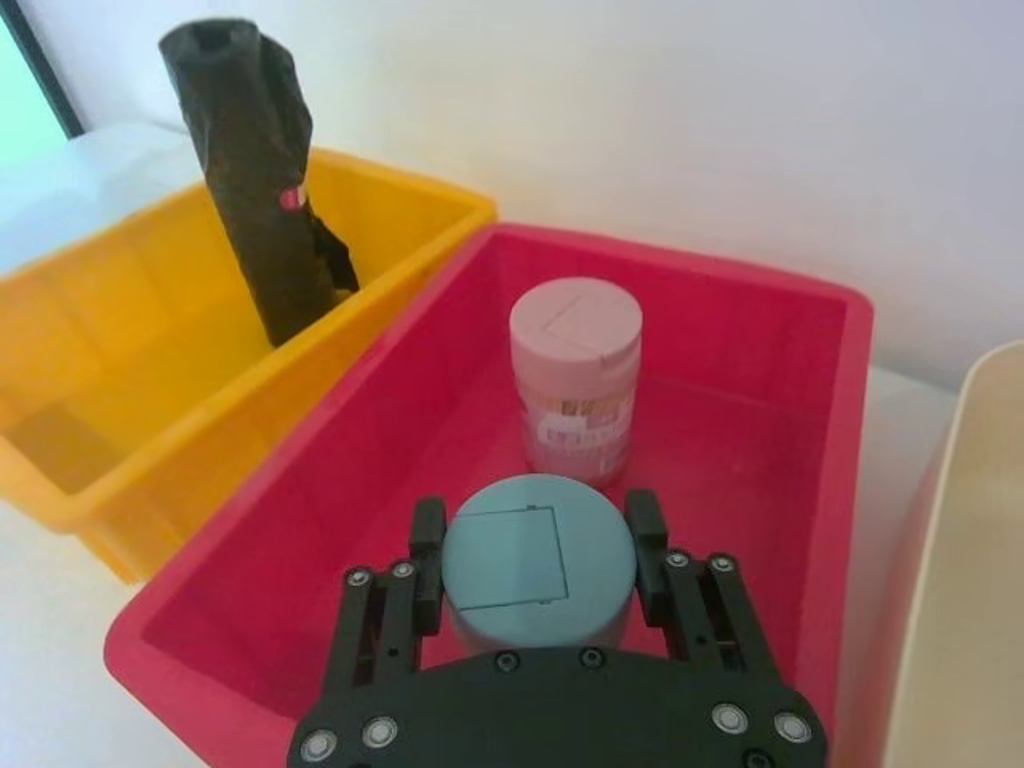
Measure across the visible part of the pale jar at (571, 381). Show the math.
Real size ≈ 4.5 cm
Edges: (516, 381), (637, 381)
Size in the image = 637 - 516 = 121 px
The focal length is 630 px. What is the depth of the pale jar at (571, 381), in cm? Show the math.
Distance from the camera = focal length × real size / size in the image = 630 × 4.5 / 121 = 23.4 cm
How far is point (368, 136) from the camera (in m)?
0.452
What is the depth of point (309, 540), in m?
0.228
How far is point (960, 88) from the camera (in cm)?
24.4
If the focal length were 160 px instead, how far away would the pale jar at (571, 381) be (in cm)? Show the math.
Distance from the camera = focal length × real size / size in the image = 160 × 4.5 / 121 = 6.0 cm
